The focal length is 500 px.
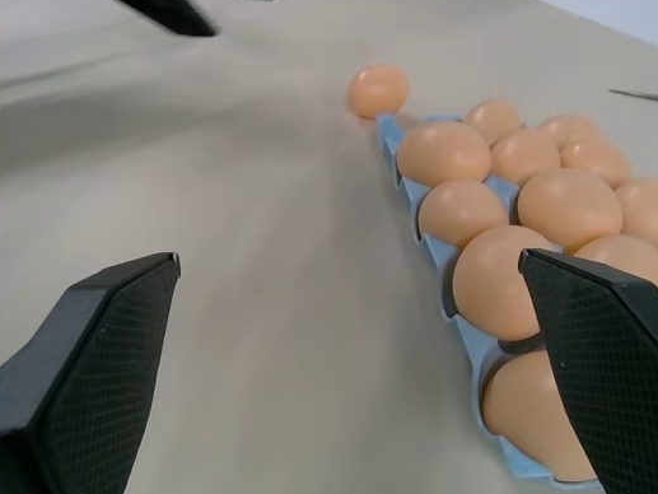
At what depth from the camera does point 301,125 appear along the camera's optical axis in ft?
1.198

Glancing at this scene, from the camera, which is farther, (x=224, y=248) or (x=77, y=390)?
(x=224, y=248)

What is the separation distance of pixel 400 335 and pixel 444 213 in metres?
0.058

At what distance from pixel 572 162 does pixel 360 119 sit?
6.40 inches

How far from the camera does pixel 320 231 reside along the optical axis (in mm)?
272

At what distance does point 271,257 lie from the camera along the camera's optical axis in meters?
0.251

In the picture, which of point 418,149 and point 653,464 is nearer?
point 653,464

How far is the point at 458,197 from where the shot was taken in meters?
0.227

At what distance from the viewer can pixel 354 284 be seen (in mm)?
243

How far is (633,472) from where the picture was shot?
6.8 centimetres

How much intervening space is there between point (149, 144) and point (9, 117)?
0.102m

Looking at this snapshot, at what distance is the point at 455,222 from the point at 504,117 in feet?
0.405

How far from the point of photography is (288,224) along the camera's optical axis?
273 millimetres

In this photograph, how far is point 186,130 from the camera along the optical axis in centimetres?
34.2

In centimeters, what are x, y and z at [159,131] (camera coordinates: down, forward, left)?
(-7.8, 33.6, 11.4)

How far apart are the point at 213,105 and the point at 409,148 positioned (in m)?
0.180

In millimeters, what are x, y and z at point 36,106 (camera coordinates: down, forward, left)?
(-100, 350, 208)

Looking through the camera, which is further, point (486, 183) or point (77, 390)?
point (486, 183)

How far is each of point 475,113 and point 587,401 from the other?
262 mm

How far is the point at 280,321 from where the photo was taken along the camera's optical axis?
0.724 ft

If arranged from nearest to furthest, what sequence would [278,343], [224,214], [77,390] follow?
1. [77,390]
2. [278,343]
3. [224,214]

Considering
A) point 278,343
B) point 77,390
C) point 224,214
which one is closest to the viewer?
point 77,390

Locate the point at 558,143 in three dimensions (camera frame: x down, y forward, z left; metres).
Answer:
(-0.064, 0.305, -0.141)
